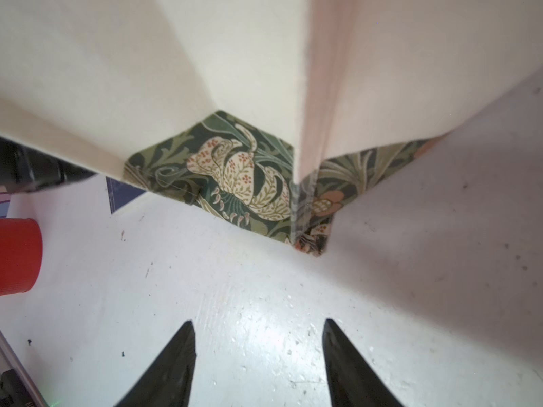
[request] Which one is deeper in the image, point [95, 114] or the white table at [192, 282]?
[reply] the white table at [192, 282]
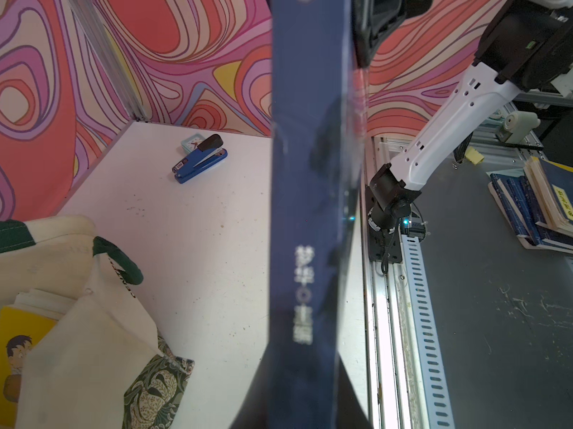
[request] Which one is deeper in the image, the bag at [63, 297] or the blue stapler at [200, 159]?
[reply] the blue stapler
